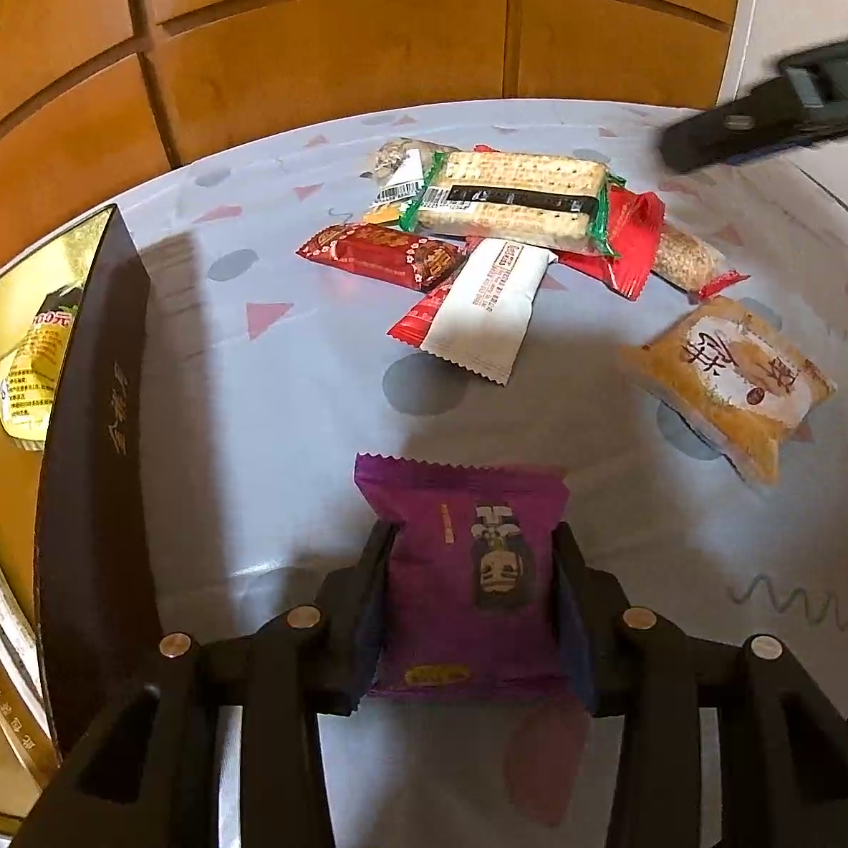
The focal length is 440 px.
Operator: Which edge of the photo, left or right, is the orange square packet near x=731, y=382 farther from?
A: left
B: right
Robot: A
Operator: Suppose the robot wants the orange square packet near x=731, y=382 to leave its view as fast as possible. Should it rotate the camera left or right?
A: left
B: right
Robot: A
